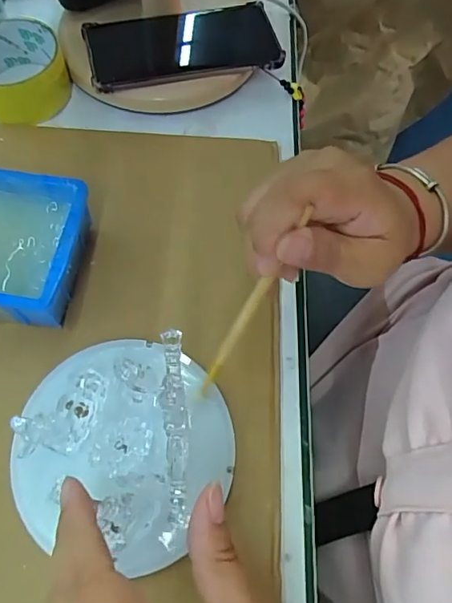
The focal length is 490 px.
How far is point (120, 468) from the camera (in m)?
0.28
